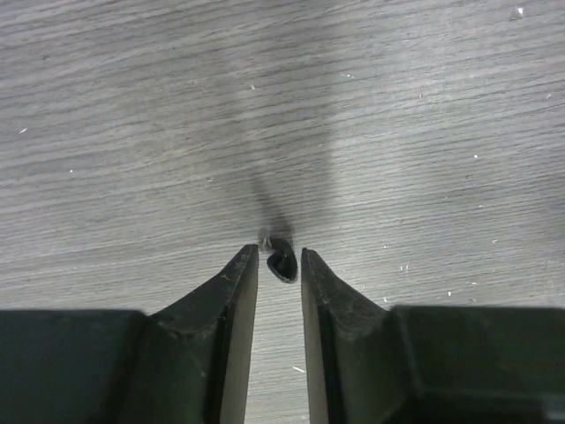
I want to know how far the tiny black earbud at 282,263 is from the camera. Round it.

Around 16 centimetres.

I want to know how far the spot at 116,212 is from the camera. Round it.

Around 15 centimetres.

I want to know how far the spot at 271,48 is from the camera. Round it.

Around 12 centimetres.

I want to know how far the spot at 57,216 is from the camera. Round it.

Around 15 centimetres.

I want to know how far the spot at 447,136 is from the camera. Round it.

Around 14 centimetres.

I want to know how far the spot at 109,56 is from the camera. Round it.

Around 12 centimetres.

